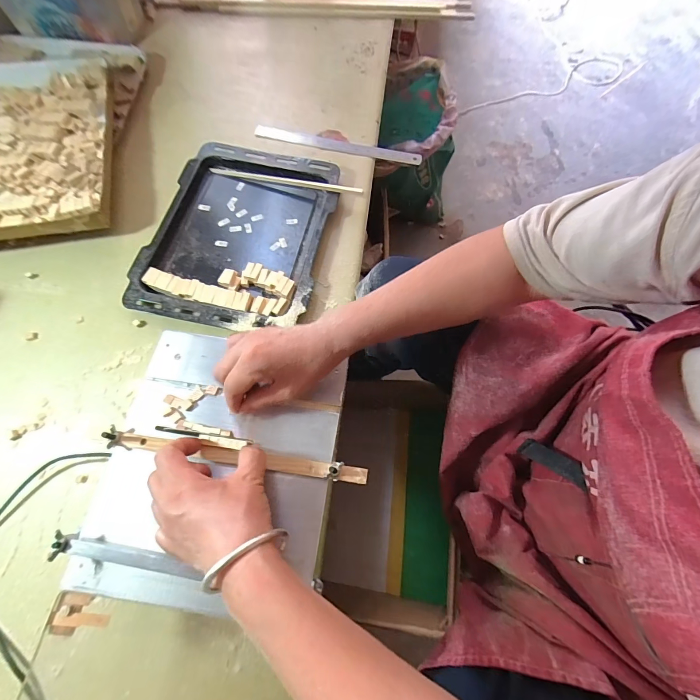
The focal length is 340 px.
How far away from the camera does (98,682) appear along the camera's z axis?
13.01 inches

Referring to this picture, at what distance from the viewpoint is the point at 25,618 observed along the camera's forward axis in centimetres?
37.3

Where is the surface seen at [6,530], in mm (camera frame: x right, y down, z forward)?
(-405, 213, 403)

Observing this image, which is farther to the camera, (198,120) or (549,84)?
(549,84)

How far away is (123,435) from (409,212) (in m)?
1.26

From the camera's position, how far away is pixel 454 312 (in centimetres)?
35.0

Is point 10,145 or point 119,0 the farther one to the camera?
point 119,0

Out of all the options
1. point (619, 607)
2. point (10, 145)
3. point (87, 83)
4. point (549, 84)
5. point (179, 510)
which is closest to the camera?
point (179, 510)

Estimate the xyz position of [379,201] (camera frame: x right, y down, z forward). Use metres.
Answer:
(0.108, -0.544, 1.251)

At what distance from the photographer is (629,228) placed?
0.799 ft

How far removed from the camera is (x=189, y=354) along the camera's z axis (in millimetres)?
401

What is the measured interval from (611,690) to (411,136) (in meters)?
1.45

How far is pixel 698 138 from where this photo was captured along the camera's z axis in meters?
1.80

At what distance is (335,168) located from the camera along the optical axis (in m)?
0.62

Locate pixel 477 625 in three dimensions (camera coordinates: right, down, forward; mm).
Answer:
(139, 299, 372)

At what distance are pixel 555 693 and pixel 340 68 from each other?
3.511ft

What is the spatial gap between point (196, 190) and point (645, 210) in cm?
62.9

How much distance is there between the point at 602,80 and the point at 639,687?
2715mm

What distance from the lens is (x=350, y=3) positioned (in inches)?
34.24

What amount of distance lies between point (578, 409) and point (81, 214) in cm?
74.3

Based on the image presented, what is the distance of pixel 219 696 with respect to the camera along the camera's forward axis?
356 millimetres

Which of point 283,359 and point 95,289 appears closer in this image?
point 283,359

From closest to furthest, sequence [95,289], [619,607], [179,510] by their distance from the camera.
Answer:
[179,510] < [619,607] < [95,289]
